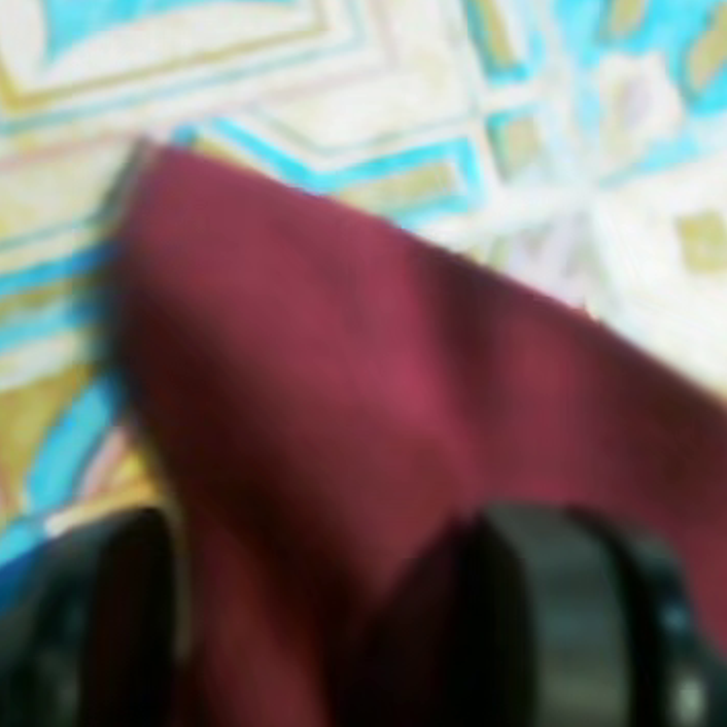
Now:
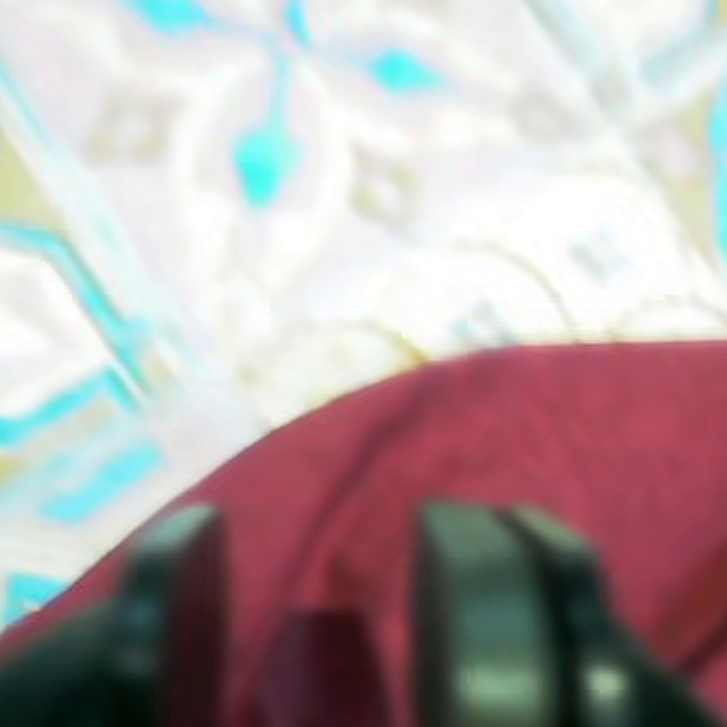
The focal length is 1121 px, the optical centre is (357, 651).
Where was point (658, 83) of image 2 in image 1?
out of view
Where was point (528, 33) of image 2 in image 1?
out of view
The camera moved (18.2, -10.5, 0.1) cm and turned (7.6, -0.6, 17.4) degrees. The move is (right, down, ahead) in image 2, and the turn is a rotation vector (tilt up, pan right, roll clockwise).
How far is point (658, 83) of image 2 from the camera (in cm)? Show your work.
Same point in image 1: out of view, so can't triangulate
Depth ≈ 20.8 cm
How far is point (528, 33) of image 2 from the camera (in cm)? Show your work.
Same point in image 1: out of view, so can't triangulate
Depth ≈ 20.7 cm
